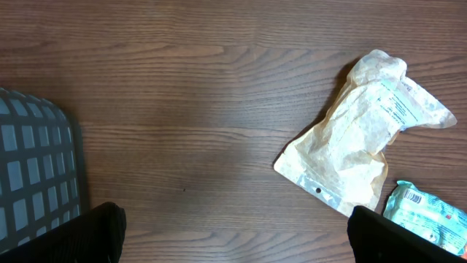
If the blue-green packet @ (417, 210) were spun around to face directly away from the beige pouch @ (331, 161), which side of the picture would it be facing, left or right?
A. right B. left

A

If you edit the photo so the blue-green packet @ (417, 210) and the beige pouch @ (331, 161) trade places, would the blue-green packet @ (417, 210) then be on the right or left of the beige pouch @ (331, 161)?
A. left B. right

A

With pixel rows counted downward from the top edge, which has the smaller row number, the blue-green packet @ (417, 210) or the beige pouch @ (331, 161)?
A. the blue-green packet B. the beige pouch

B

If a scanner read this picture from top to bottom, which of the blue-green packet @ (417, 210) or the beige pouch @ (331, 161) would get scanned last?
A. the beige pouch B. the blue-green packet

B

